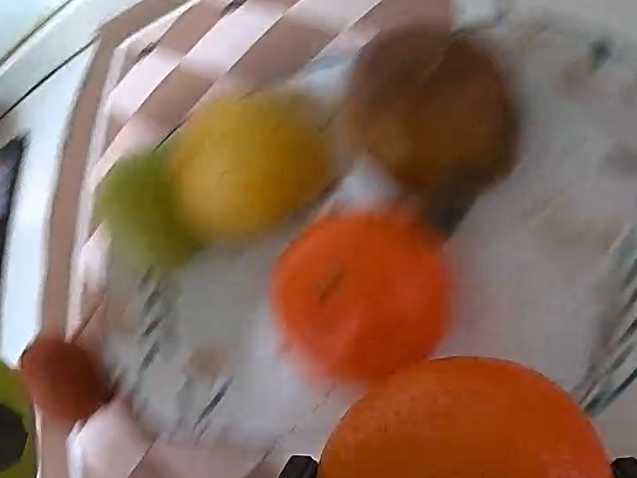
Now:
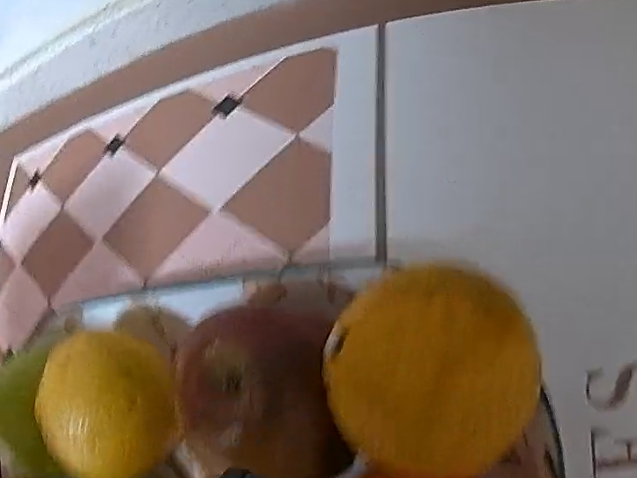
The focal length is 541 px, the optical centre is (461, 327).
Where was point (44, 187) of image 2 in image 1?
[158, 52]
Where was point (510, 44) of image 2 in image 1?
out of view
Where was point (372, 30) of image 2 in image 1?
out of view
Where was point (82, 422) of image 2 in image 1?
[227, 158]
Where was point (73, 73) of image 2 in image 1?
out of view
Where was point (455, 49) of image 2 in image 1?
out of view
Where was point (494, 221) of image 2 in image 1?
[604, 11]
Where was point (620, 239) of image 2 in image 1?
out of view
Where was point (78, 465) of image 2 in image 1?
[213, 208]
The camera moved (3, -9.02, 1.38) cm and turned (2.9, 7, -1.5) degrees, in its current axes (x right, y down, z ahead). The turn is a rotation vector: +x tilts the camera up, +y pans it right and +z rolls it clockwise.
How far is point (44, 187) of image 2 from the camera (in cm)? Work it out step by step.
In image 1: (158, 52)
Lens distortion: too large to triangulate
Estimated depth ~ 26.5 cm
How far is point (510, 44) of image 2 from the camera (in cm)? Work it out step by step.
In image 1: out of view, so can't triangulate
Estimated depth ~ 22.3 cm
